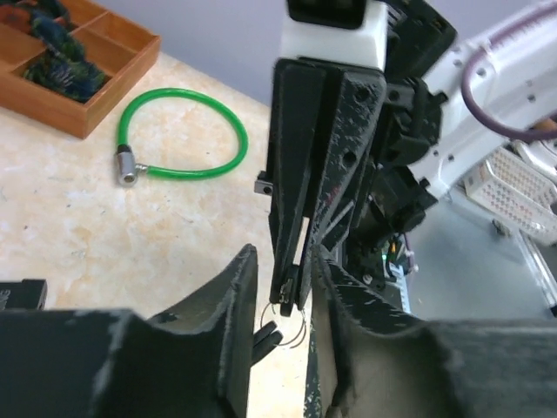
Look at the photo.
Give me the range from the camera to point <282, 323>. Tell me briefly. From the lens, point <282, 323> is about 39.9cm away.
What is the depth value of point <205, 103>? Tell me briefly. From where the picture was taken, point <205, 103> is about 60.0cm away.
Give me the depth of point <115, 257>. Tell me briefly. Point <115, 257> appears at a camera distance of 35.5cm.
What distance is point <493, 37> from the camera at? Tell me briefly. Looking through the camera, point <493, 37> is about 31.0cm away.
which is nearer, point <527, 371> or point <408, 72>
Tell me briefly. In the depth comparison of point <527, 371> and point <408, 72>, the closer one is point <527, 371>.
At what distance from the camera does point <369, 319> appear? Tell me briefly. Relative to the camera, point <369, 319> sits at a depth of 7.3cm.
